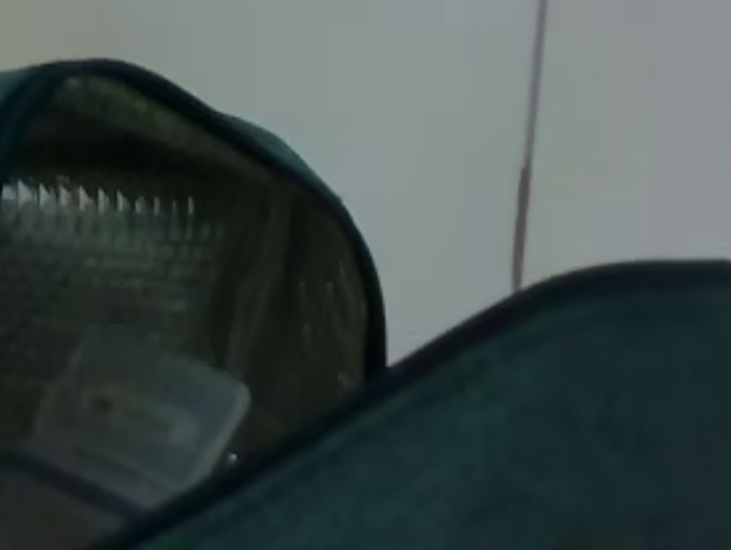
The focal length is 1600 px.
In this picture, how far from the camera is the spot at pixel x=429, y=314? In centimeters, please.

Roughly 66 centimeters from the viewpoint.

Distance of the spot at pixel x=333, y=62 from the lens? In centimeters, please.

About 70 centimeters from the camera.

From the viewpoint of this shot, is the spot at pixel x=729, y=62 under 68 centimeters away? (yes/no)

yes

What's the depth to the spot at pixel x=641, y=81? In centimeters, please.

About 55 centimeters from the camera.

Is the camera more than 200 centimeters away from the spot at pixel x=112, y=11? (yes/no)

no

